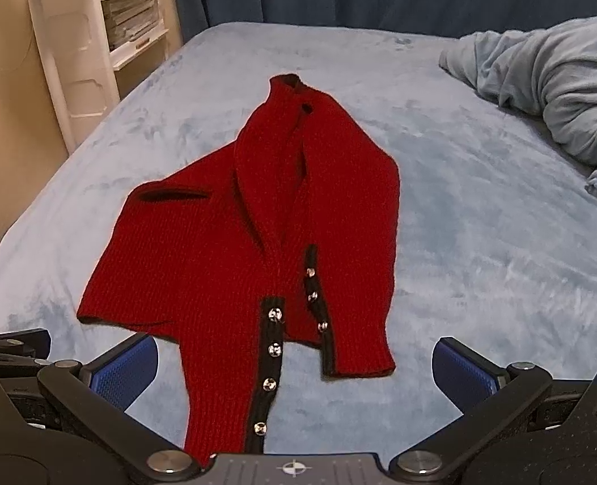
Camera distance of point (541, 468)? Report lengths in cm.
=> The range from the camera to point (541, 468) is 5.1 centimeters.
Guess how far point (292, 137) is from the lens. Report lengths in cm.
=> Point (292, 137) sits 71.7 centimeters from the camera.
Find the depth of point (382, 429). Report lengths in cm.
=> The picture puts point (382, 429) at a depth of 37.5 centimeters.
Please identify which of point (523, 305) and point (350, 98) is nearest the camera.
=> Between point (523, 305) and point (350, 98), the one closer to the camera is point (523, 305).
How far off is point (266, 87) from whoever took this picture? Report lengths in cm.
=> The camera sees point (266, 87) at a depth of 99.4 centimeters.
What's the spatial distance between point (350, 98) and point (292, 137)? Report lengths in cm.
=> The vector from point (350, 98) to point (292, 137) has a length of 29.3 centimeters.
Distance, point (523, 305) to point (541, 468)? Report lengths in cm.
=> Straight-line distance, point (523, 305) to point (541, 468): 50.1 centimeters.
